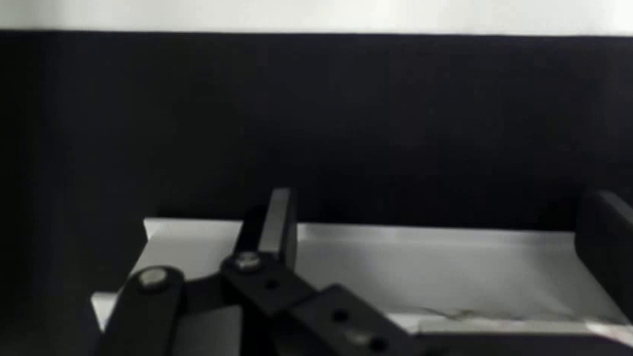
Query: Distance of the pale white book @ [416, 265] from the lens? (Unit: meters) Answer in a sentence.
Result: From the viewpoint of this photo, the pale white book @ [416, 265] is 0.16 meters away.
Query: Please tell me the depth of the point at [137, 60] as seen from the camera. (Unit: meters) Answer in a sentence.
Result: From the lens, the point at [137, 60] is about 0.15 meters away.
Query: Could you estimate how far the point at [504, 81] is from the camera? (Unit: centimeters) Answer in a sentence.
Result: The depth of the point at [504, 81] is 14 centimeters.
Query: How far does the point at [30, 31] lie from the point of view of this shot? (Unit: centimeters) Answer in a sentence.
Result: The distance between the lens and the point at [30, 31] is 15 centimeters.
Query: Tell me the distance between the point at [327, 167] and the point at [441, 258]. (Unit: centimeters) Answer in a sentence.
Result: The point at [441, 258] lies at a distance from the point at [327, 167] of about 5 centimeters.
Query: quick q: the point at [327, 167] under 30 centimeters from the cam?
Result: Yes
